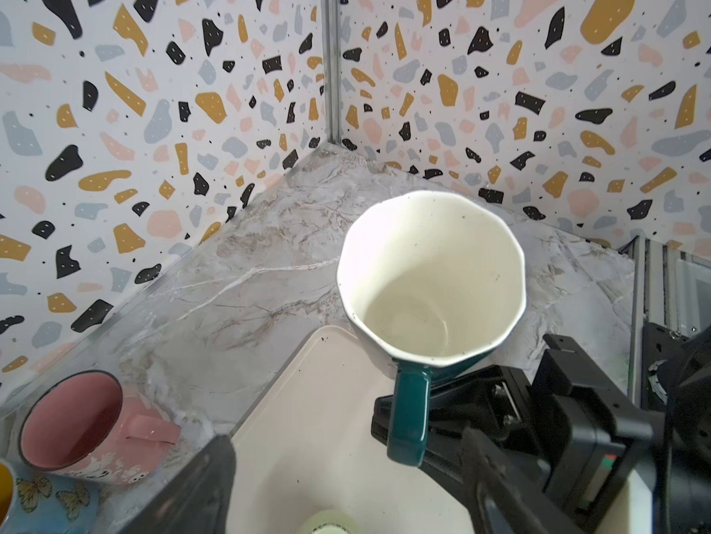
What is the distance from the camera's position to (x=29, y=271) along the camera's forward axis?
1.247ft

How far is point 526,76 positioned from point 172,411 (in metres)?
0.789

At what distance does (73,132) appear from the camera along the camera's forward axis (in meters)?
0.373

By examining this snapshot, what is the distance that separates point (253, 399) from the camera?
40.3 cm

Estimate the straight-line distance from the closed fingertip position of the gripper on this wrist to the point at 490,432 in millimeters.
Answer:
93

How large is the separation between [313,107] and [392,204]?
0.696m

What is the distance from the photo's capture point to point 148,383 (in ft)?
1.347

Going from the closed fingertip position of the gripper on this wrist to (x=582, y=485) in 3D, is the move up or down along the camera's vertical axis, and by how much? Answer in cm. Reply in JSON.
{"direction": "down", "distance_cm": 2.8}

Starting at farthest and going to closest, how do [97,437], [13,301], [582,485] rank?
[13,301], [97,437], [582,485]

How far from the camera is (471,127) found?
0.678m

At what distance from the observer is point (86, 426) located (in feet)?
1.027

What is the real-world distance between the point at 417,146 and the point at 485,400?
0.698m

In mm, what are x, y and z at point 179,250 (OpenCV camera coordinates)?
(-340, -28, 570)

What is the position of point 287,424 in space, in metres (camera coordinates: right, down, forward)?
(-0.090, 0.194, 0.383)

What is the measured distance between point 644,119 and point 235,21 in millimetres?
707

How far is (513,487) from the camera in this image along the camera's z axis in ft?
0.218

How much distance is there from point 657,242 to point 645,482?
709mm

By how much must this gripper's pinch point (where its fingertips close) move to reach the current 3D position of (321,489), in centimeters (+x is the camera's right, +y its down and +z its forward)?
(-3.8, 19.1, 25.1)

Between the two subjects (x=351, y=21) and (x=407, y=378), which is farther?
(x=351, y=21)

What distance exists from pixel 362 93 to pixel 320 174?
22.1cm

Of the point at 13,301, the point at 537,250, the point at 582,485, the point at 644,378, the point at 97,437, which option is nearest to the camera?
the point at 582,485

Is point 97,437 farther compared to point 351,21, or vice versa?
point 351,21

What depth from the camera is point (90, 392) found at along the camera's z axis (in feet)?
1.001

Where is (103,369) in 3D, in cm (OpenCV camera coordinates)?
(-36.7, 13.9, 42.0)

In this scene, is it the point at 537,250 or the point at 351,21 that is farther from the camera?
the point at 351,21

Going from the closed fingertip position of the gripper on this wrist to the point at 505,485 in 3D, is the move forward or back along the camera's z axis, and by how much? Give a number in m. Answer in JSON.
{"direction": "back", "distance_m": 0.024}

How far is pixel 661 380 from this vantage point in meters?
0.419
